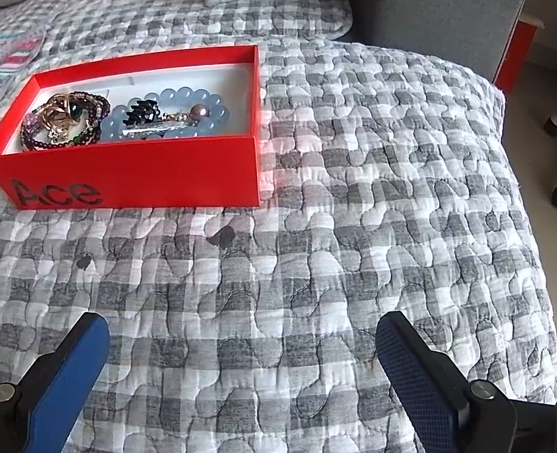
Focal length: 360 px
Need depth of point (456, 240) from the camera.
20.6 cm.

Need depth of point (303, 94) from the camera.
27.7 cm.

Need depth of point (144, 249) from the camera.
19.9 cm.

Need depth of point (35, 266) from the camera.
19.0 cm.

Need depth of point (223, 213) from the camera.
21.6 cm.

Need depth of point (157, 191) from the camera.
20.3 cm.

